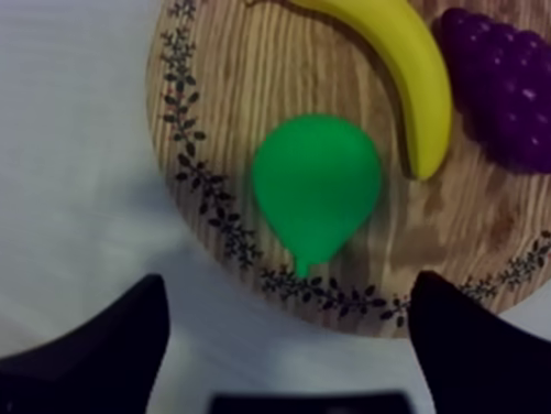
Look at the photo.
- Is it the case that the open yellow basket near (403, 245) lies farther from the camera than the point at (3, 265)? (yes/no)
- I can't spot any open yellow basket.
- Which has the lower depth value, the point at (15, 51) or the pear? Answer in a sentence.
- The closer one is the pear.
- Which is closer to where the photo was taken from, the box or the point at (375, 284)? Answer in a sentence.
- The camera can't see the box from here.
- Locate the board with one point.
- (232, 98)
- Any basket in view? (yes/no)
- no
